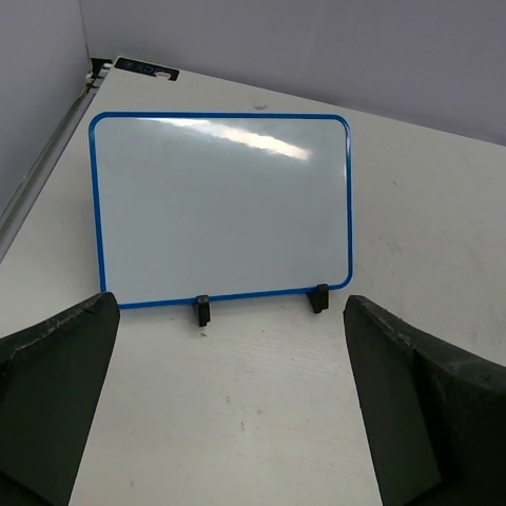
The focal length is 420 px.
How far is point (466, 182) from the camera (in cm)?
70.0
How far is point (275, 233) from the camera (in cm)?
48.4
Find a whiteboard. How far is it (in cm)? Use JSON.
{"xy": [222, 206], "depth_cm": 46.6}
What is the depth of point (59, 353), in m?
0.106
